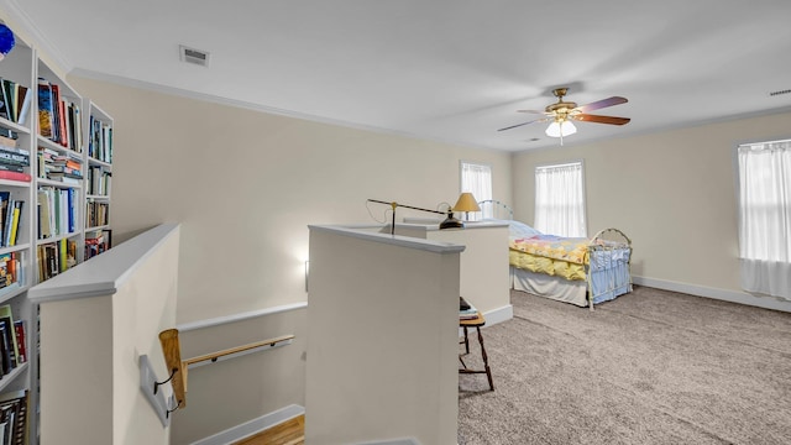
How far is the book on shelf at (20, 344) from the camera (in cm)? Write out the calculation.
Endpoints: (18, 320), (24, 362)
True size ~ 18.5 cm
Apparent size = sqrt((24 - 18)**2 + (362 - 320)**2) = 42 px
Focal length ~ 300 px
Depth = focal length * true size / apparent size = 300 * 18.5 / 42 = 132.1 cm
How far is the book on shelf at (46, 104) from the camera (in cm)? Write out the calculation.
Endpoints: (44, 78), (47, 137)
True size ~ 30.8 cm
Apparent size = sqrt((47 - 44)**2 + (137 - 78)**2) = 59 px
Depth = focal length * true size / apparent size = 300 * 30.8 / 59 = 156.6 cm
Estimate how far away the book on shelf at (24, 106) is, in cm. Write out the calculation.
Endpoints: (31, 89), (20, 124)
True size ~ 16.5 cm
Apparent size = sqrt((31 - 20)**2 + (124 - 89)**2) = 37 px
Depth = focal length * true size / apparent size = 300 * 16.5 / 37 = 133.8 cm
